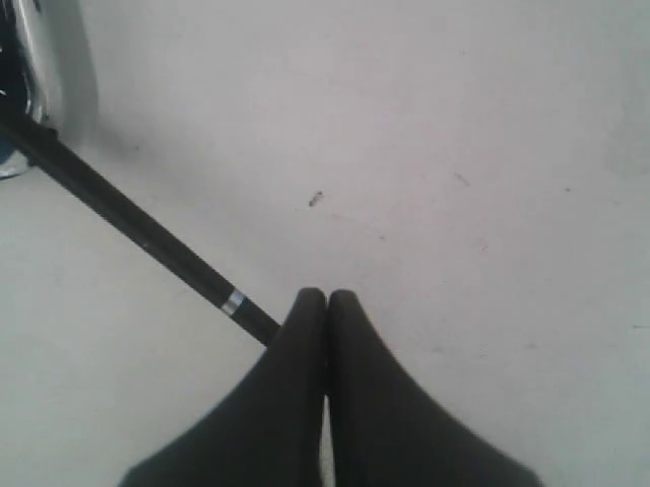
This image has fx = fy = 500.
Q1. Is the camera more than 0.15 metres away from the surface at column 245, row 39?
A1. yes

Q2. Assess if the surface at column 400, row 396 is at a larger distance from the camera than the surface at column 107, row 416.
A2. no

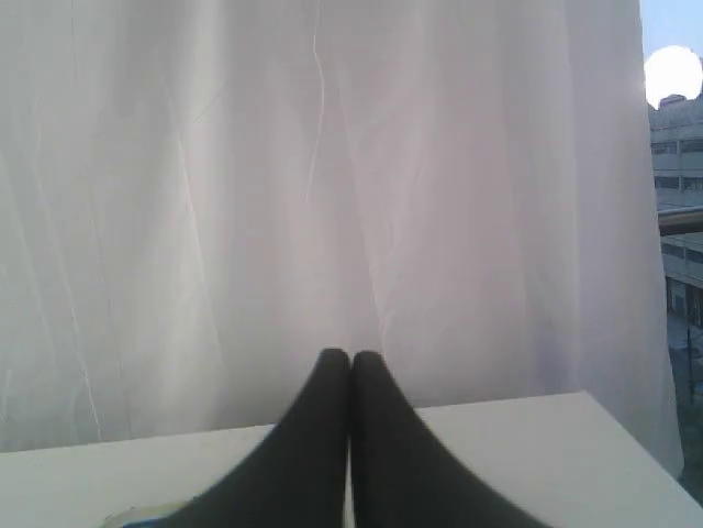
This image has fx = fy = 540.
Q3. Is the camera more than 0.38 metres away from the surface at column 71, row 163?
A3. yes

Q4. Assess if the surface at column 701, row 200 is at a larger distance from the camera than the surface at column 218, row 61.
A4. yes

